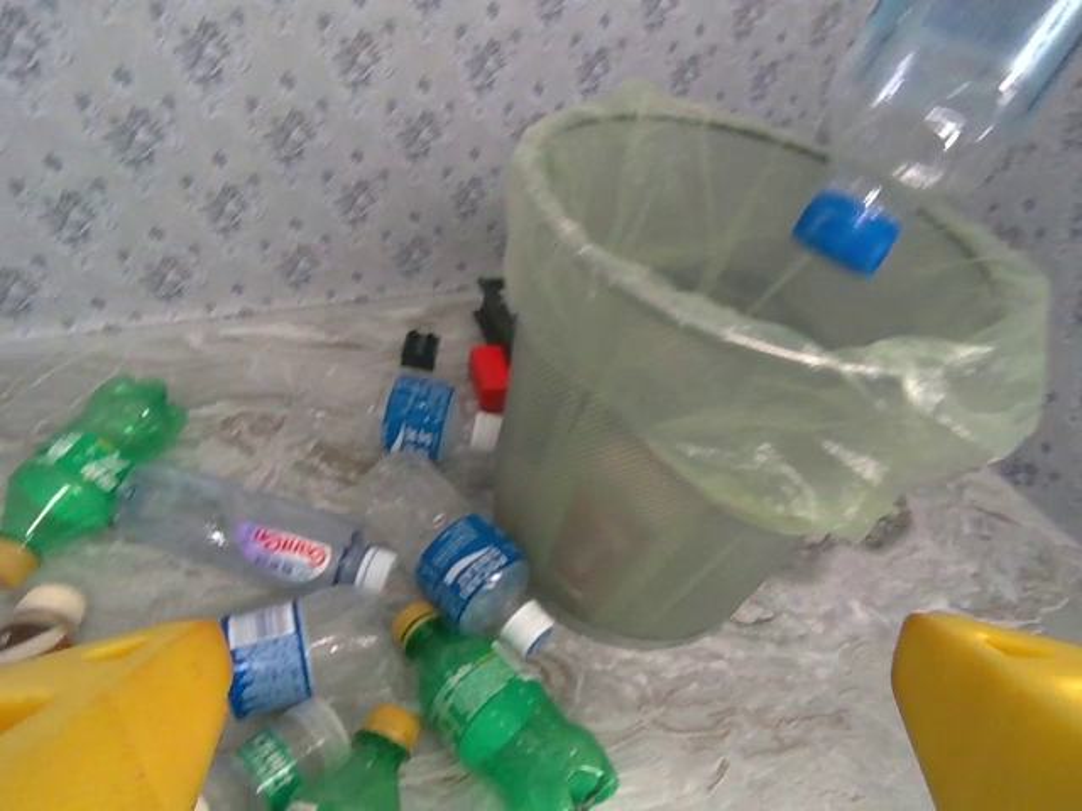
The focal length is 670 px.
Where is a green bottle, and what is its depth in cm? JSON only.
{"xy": [508, 718], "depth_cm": 35.3}
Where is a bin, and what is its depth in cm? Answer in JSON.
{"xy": [677, 507], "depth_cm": 34.2}
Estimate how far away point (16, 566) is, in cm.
38.1
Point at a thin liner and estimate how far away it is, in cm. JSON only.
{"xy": [913, 423], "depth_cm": 25.3}
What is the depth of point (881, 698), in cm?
46.9
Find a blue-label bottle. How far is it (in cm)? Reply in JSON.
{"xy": [474, 575], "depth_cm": 41.3}
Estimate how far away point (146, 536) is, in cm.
42.1
